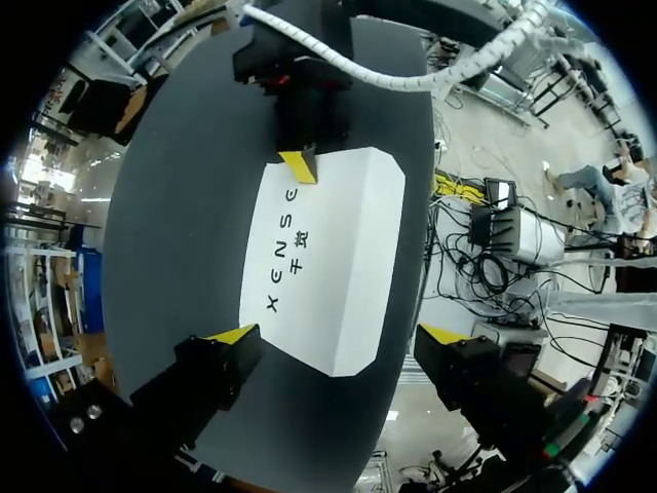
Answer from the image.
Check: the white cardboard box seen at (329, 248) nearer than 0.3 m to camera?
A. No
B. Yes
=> B
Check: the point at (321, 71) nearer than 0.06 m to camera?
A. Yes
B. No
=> B
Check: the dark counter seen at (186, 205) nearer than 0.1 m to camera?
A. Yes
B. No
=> B
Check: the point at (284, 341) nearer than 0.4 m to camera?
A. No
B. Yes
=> B
